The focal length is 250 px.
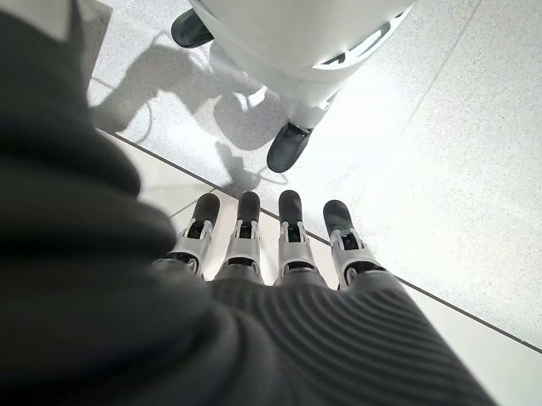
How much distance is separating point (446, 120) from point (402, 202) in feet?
0.58

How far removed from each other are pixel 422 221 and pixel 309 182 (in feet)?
0.85

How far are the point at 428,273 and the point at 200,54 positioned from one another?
2.358 ft

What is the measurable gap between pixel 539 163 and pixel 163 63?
81.0cm

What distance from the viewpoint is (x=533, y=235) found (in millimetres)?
569

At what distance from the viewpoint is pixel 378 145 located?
554mm

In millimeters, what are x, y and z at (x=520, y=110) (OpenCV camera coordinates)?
(469, -176, 509)

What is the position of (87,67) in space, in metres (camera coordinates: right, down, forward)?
(-0.450, -0.333, 0.585)

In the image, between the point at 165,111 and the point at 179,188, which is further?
the point at 165,111

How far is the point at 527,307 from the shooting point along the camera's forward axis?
616mm

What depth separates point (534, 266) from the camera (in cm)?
59.0

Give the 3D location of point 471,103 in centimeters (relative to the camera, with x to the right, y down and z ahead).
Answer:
(38.2, -19.1, 51.6)

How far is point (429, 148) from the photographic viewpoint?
54.4cm

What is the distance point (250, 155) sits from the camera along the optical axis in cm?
59.1

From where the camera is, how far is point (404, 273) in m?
0.62

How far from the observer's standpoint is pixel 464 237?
58.8cm

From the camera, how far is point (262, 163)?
59.4cm

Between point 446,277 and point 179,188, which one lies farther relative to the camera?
point 446,277

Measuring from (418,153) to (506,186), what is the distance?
18.7cm

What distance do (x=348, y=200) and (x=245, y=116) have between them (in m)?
0.30
